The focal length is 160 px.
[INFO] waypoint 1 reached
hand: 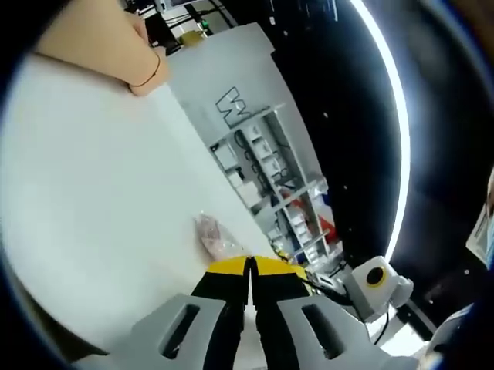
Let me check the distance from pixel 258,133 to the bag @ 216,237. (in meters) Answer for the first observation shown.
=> ~2.46 metres
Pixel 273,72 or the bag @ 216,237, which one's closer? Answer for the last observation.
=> the bag @ 216,237
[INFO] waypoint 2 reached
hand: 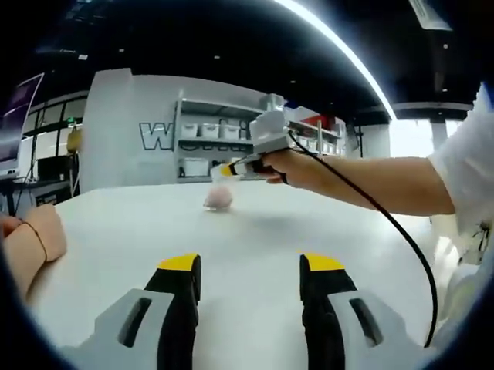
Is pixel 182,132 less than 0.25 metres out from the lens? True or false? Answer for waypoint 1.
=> false
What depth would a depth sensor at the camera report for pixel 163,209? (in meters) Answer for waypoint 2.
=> ~0.39 metres
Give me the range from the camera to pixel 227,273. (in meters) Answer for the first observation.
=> ~0.09 metres
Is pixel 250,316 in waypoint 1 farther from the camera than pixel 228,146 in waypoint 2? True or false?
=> false
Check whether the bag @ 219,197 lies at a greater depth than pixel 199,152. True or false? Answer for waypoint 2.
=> false
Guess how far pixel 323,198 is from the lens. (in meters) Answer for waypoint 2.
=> ~0.58 metres
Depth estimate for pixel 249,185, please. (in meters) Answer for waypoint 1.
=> ~2.78 metres
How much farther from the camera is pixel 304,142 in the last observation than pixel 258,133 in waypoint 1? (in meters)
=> 1.02 metres
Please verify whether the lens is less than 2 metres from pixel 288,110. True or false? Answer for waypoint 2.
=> false
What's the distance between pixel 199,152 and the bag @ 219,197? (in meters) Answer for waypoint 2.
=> ~2.58 metres
